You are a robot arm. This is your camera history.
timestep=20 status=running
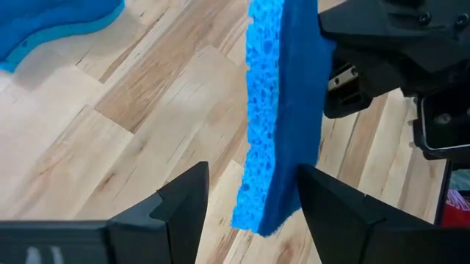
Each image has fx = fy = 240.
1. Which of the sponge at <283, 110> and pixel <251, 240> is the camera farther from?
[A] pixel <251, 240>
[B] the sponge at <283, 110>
[A] pixel <251, 240>
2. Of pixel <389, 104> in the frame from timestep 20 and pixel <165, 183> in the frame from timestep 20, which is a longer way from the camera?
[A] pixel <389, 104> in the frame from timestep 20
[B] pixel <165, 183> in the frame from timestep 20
[A] pixel <389, 104> in the frame from timestep 20
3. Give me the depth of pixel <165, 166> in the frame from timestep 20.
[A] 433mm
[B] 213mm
[B] 213mm
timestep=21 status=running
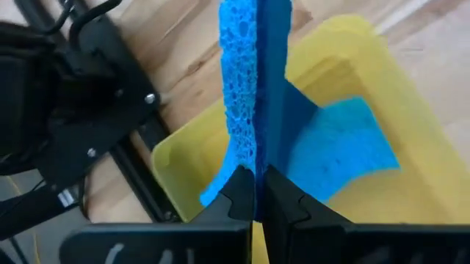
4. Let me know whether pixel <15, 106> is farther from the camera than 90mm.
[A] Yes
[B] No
[A] Yes
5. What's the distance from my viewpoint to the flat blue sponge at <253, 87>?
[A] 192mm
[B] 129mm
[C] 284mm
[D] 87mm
[D] 87mm
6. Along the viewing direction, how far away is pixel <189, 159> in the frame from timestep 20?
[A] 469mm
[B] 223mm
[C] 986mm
[B] 223mm
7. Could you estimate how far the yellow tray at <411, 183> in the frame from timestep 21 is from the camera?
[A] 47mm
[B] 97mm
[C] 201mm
[C] 201mm
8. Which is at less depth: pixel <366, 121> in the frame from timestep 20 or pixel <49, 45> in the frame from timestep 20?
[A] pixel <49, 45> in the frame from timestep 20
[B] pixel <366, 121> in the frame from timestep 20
[A] pixel <49, 45> in the frame from timestep 20
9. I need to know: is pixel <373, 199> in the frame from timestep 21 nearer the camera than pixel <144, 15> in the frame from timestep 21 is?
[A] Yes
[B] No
[A] Yes
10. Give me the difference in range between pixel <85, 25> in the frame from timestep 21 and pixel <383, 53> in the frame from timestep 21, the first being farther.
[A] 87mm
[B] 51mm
[B] 51mm
